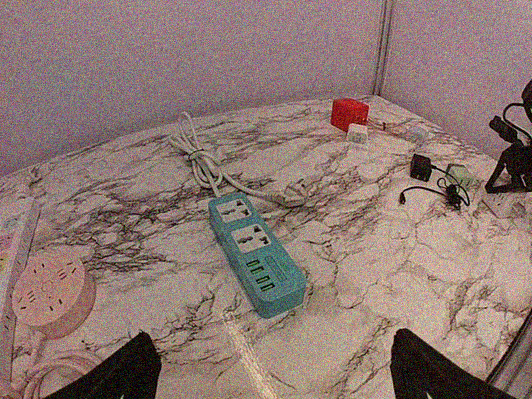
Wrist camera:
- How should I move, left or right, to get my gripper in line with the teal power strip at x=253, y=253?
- Left.
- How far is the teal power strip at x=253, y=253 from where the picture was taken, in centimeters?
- 27.7 centimetres.
